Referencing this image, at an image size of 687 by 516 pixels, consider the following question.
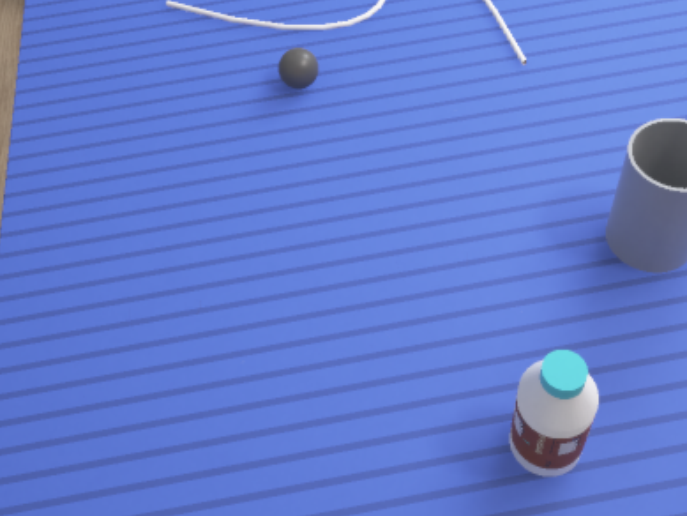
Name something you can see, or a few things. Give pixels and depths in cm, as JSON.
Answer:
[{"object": "mug", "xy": [661, 212], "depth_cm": 69.2}, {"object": "bottle", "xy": [553, 414], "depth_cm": 59.4}]

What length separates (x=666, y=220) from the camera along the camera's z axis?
2.287ft

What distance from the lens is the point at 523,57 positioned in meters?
0.91

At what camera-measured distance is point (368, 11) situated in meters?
0.97

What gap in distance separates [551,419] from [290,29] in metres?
0.56

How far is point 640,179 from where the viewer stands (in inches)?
26.85

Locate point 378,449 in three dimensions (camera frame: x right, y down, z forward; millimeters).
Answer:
(27, 148, 689)

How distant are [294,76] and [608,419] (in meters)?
0.45

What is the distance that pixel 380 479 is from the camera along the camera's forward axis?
2.216 ft

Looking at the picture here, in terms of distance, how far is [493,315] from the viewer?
74.7 centimetres

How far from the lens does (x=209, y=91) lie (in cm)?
92.7

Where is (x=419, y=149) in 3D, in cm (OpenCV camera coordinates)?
(7.5, -10.8, 85.9)

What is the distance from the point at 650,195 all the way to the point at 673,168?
8.5 centimetres

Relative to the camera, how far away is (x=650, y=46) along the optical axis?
91.5 cm
